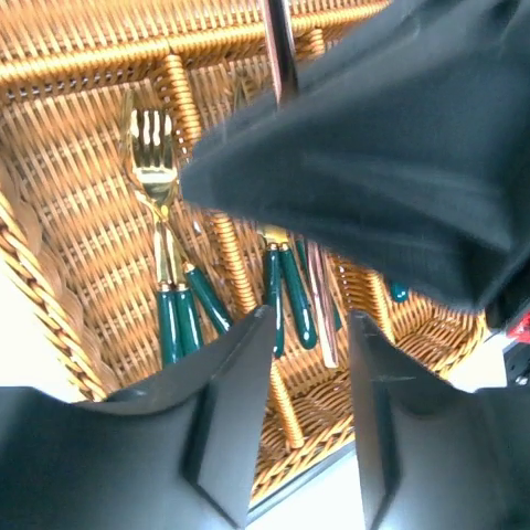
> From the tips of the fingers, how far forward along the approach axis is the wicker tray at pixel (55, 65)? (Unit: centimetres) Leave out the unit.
10.3
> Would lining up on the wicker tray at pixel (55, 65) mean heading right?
no
